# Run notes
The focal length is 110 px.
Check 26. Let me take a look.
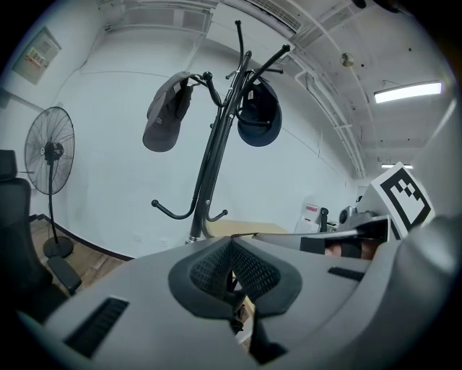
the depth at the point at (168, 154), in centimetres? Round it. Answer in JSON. {"estimate_cm": 96}
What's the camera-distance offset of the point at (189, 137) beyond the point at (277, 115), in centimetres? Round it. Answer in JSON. {"estimate_cm": 73}
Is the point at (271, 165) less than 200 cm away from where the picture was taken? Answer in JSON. {"estimate": true}
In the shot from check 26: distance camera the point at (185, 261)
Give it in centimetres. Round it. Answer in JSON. {"estimate_cm": 6}
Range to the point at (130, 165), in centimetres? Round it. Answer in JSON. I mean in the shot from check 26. {"estimate_cm": 83}
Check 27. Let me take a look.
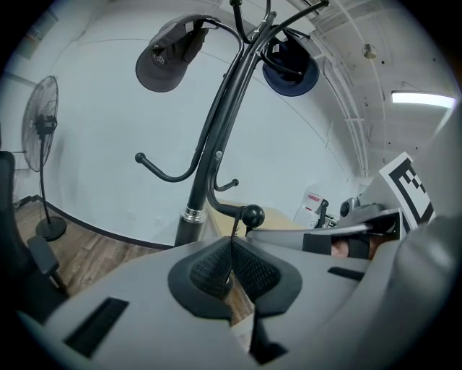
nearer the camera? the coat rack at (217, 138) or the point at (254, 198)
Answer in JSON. {"estimate": "coat rack at (217, 138)"}
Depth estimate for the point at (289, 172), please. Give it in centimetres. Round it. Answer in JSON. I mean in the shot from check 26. {"estimate_cm": 162}
